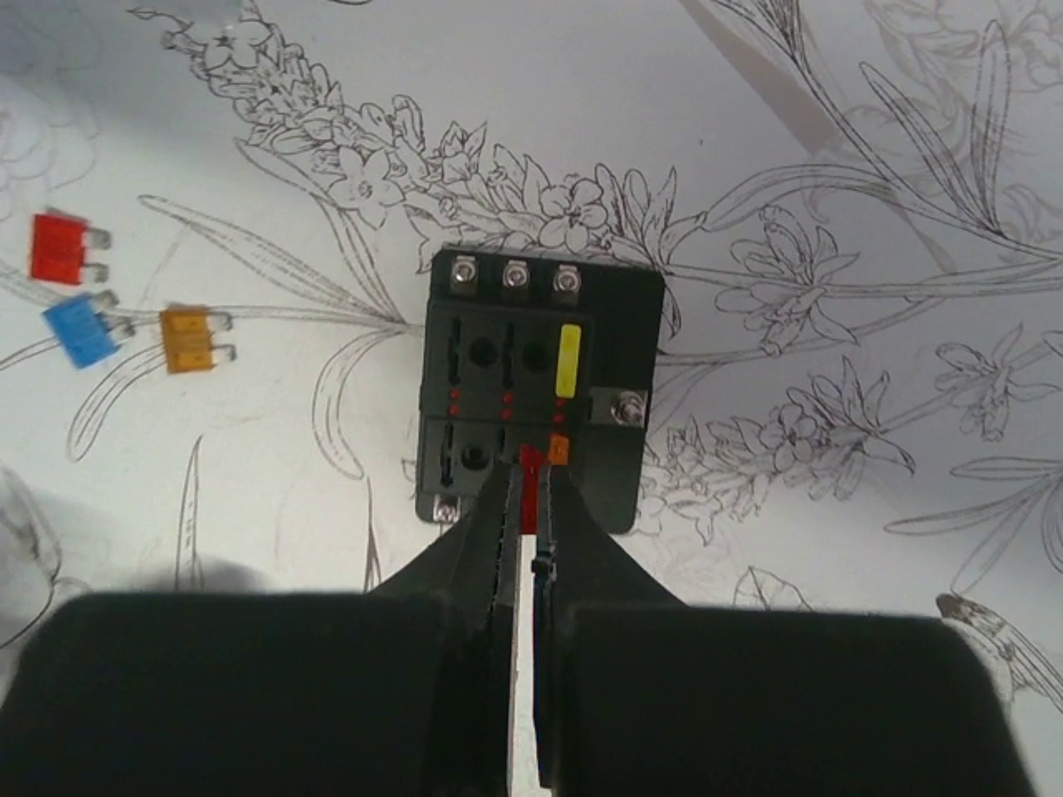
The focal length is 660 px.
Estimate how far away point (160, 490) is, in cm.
20.4
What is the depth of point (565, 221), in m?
0.197
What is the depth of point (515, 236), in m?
0.197
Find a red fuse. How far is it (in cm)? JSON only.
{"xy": [60, 236], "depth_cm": 18.6}
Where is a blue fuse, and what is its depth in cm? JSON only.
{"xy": [75, 319], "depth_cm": 19.0}
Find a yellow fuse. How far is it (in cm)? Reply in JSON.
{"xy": [570, 332], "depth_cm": 17.6}
